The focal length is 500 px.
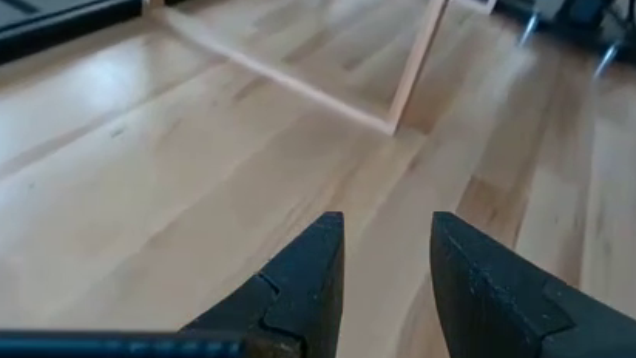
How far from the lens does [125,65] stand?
389 mm

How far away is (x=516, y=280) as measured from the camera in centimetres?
7.3

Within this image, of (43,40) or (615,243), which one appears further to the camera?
(43,40)

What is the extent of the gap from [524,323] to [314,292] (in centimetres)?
2.8

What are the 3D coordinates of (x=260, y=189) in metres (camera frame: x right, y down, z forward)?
(-0.036, 0.006, 0.317)

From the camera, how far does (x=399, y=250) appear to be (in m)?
0.300

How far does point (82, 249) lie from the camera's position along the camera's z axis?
26.0 centimetres

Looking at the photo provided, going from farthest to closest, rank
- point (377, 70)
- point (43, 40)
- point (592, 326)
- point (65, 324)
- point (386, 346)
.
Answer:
point (377, 70)
point (43, 40)
point (386, 346)
point (65, 324)
point (592, 326)

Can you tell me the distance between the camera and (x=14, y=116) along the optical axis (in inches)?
12.71

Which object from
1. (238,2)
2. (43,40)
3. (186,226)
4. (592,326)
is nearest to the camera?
(592,326)

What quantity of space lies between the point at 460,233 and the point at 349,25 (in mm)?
479

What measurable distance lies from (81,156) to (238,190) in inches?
3.77

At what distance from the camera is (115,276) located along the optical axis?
25.2 centimetres

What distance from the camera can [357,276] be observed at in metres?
0.279

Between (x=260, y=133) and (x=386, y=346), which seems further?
(x=260, y=133)

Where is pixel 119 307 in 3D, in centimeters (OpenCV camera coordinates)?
(-9.1, 5.9, 24.0)

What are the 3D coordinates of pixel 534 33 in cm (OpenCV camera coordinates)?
(29.3, -19.7, 64.6)

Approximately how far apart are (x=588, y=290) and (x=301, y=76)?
266 mm

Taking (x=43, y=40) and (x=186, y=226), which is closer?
(x=186, y=226)

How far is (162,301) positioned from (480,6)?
61.2 centimetres

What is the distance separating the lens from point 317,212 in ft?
1.022

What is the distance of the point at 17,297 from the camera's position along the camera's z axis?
235mm

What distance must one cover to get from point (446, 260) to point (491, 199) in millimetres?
281
